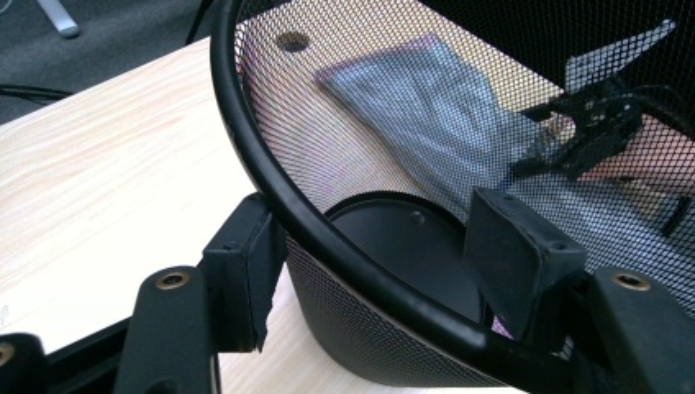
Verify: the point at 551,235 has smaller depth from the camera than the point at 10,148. yep
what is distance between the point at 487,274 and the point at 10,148 It comes to 51.2 cm.
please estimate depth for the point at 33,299 Around 31.4 cm.
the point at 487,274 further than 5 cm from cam yep
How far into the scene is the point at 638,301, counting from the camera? Roughly 6.2 cm from the viewpoint.
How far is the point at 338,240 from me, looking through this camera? 8.1 cm.
